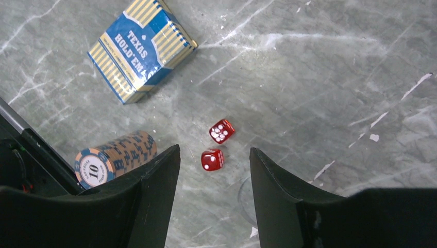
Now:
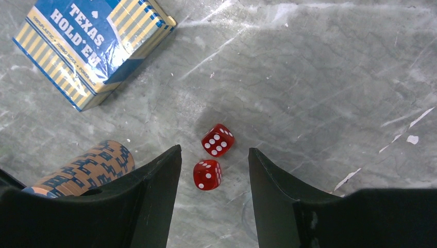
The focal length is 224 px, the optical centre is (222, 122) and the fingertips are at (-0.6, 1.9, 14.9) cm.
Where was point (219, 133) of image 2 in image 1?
[222, 125]
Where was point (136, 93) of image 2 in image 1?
[164, 94]
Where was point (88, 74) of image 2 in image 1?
[133, 77]
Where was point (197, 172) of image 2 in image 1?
[204, 157]
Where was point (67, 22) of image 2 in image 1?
[125, 42]
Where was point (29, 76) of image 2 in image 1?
[89, 80]
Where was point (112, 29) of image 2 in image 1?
[154, 47]
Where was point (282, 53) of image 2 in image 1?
[271, 68]
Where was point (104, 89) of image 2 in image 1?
[143, 88]
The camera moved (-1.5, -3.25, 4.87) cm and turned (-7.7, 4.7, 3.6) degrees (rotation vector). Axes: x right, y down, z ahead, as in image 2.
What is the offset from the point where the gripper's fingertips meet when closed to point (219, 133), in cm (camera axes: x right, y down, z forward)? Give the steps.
Same point in image 1: (222, 125)
Lens distortion: small
Corrected for the turn = (222, 125) rotated by (7.7, -4.7, -3.6) degrees = (203, 95)
Shift in y = 95 - 133 = -38 px
Pixels from centre = 95 - 122 = -27 px
Depth = (focal length × move down - pixels from centre × move ahead) / shift = (224 × (-3.25) - (-27) × 4.87) / (-38) = (-728 - (-131.49)) / (-38) = -596.51 / (-38) = 15.7 cm
Right of the camera = (x - centre x) × depth / focal length = (219 - 222) × 15.7 / 224 = -0.2 cm
Down from the camera = (y - centre y) × depth / focal length = (133 - 122) × 15.7 / 224 = 0.8 cm
From the fingertips = (right, down, depth) - fingertips = (-0.2, 0.8, 15.7) - (-0.6, 1.9, 14.9) = (0.4, -1.1, 0.8) cm
Between the fingers? maybe
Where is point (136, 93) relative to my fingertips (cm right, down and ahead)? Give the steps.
Same point in image 1: (164, 94)
Lens distortion: small
Corrected for the turn = (164, 94) rotated by (7.7, -4.7, -3.6) degrees = (139, 66)
Shift in y = 66 - 93 = -27 px
Pixels from centre = 66 - 122 = -56 px
Depth = (focal length × move down - pixels from centre × move ahead) / shift = (224 × (-3.25) - (-56) × 4.87) / (-27) = (-728 - (-272.72)) / (-27) = -455.28 / (-27) = 16.9 cm
Right of the camera = (x - centre x) × depth / focal length = (136 - 222) × 16.9 / 224 = -6.5 cm
Down from the camera = (y - centre y) × depth / focal length = (93 - 122) × 16.9 / 224 = -2.2 cm
From the fingertips = (right, down, depth) - fingertips = (-6.5, -2.2, 16.9) - (-0.6, 1.9, 14.9) = (-5.9, -4.1, 2.0) cm
Between the fingers? no
